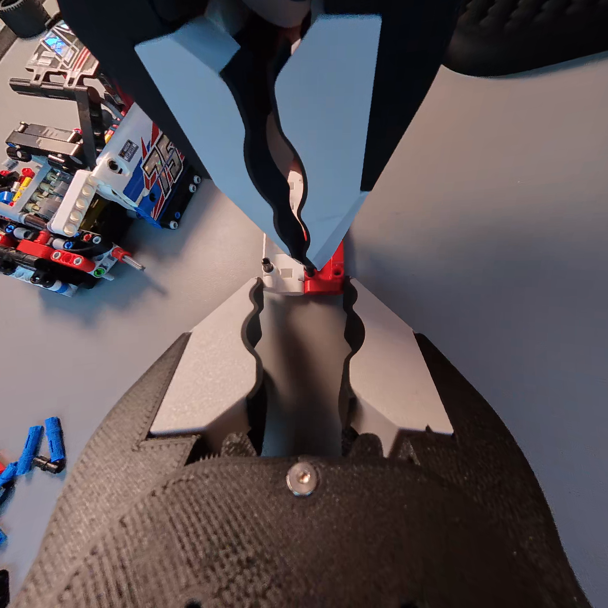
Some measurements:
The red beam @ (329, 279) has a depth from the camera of 6.0 inches.
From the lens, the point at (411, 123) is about 7.5 inches away.
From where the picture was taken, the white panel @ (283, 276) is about 6.2 inches away.
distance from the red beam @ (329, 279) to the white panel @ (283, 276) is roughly 1.1 inches
